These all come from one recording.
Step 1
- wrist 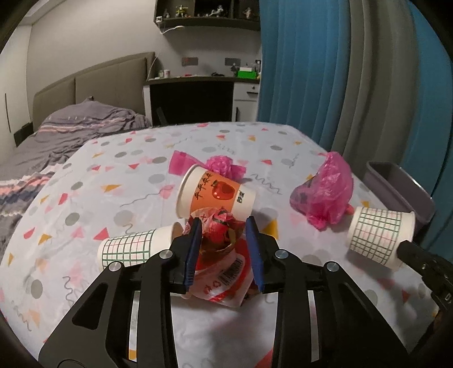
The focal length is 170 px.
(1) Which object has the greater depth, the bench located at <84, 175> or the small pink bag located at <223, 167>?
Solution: The bench
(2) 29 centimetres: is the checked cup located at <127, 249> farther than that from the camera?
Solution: No
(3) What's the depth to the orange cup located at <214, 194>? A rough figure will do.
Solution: 18 centimetres
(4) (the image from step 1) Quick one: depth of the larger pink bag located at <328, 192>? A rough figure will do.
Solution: 18 centimetres
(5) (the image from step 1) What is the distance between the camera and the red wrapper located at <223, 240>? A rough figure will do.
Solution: 12 centimetres
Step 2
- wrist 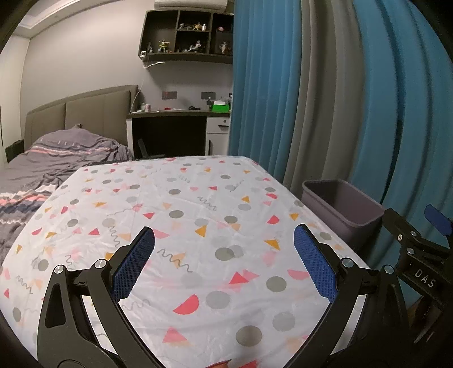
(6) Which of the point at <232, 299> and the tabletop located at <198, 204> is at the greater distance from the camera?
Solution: The tabletop located at <198, 204>
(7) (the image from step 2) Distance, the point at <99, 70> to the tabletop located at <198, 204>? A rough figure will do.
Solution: 212 centimetres
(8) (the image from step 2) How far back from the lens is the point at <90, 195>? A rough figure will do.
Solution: 38 centimetres
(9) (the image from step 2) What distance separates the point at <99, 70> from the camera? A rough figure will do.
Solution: 129 centimetres
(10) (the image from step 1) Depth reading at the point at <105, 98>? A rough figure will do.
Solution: 122 centimetres
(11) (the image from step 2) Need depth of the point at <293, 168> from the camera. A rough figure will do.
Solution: 69 centimetres
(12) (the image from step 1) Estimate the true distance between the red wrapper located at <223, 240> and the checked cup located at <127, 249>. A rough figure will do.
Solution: 8 centimetres
